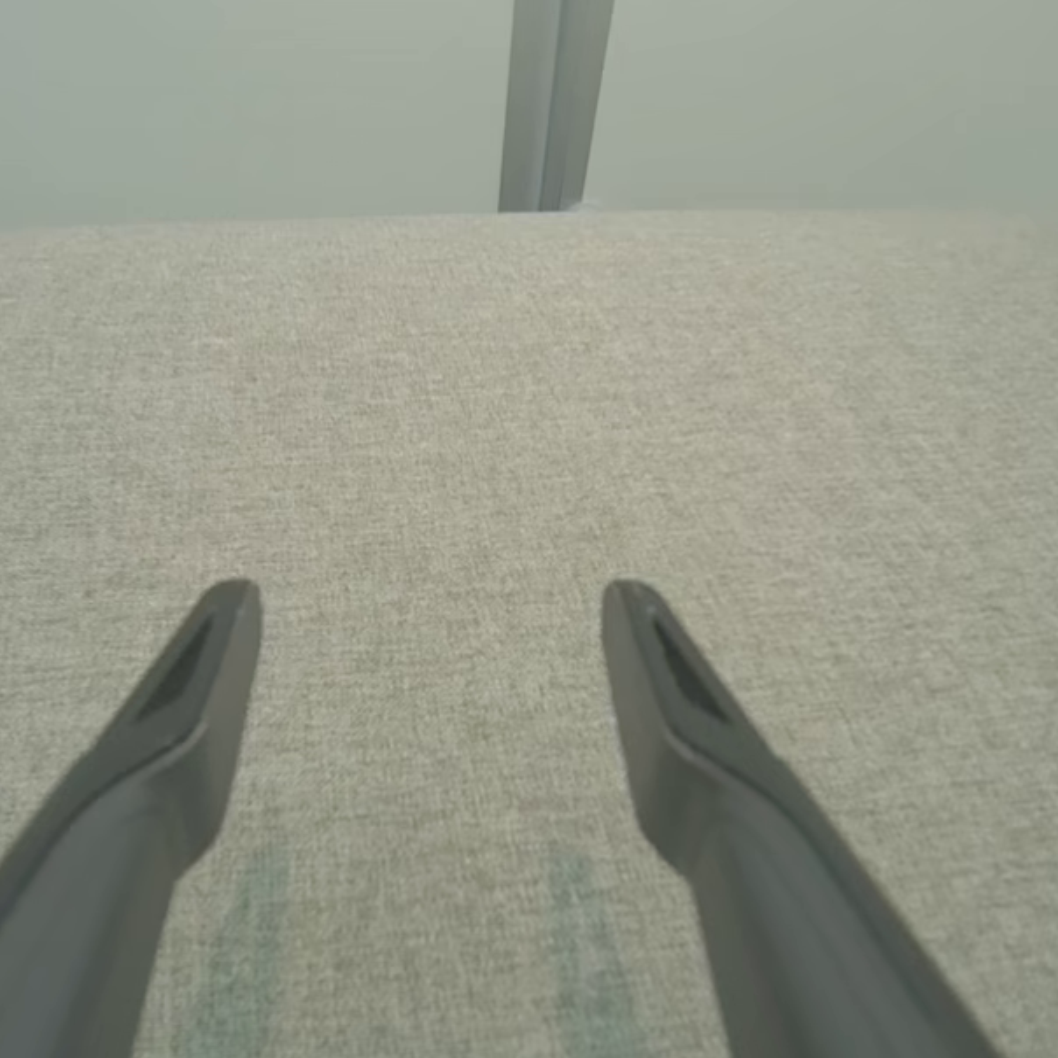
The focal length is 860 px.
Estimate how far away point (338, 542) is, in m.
0.176
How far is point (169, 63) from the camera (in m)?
0.533
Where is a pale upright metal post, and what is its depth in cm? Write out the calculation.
Location: (556, 79)
Opposite edges: (506, 81), (599, 88)
Span in the image = sqrt((599 - 506)**2 + (88 - 81)**2) = 93 px
Actual span ~ 6.7 cm
Depth = focal length * actual span / span in the image = 860 * 6.7 / 93 = 62.0 cm
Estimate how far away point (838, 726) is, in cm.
14.9
